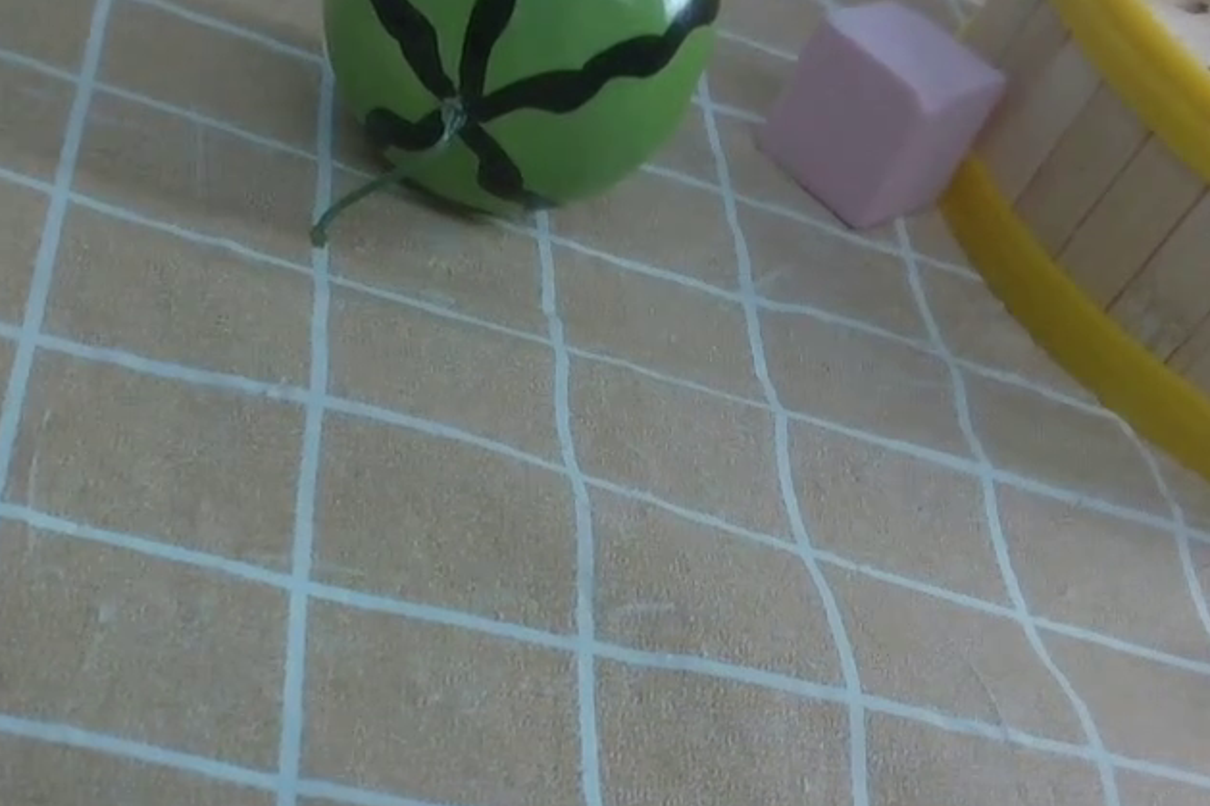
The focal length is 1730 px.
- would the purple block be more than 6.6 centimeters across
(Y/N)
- N
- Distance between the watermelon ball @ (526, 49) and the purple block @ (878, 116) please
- 12.4 centimeters
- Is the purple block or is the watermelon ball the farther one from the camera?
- the purple block
